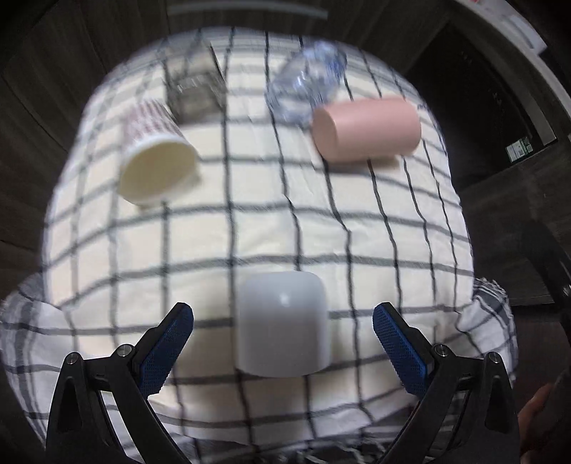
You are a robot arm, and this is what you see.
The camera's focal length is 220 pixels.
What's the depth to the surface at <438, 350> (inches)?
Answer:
Approximately 2.5 inches.
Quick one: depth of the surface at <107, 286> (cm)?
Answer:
Roughly 15.8 centimeters.
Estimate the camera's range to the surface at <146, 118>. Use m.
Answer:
Around 0.136 meters.
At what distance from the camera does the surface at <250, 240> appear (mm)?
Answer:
193 millimeters from the camera.
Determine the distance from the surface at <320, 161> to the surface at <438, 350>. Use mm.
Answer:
About 208 millimeters.
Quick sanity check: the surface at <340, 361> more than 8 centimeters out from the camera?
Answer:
Yes
